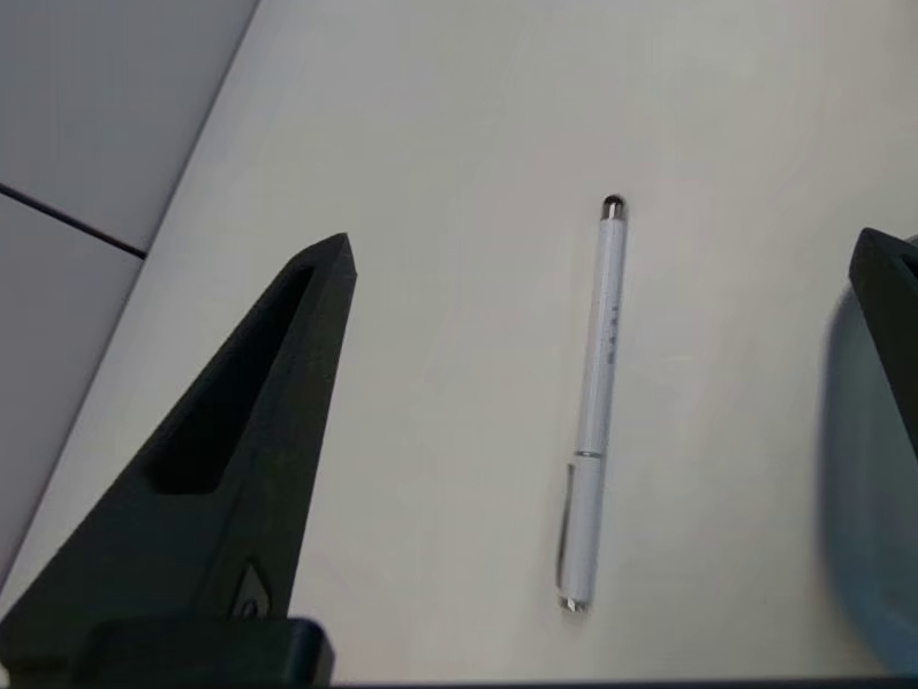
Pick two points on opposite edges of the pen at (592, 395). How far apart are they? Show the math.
Physical size ≈ 14.2 cm
Opposite edges: (573, 611), (611, 195)
Apparent size = √((611 − 573)² + (611 − 195)²) = 418 px
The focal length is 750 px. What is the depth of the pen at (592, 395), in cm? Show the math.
Depth = focal length × physical size / apparent size = 750 × 14.2 / 418 = 25.5 cm
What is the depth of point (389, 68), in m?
0.321
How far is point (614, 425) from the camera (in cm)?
25.0
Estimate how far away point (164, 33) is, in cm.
30.8
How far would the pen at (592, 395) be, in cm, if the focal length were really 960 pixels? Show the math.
Depth = focal length × physical size / apparent size = 960 × 14.2 / 418 = 32.6 cm
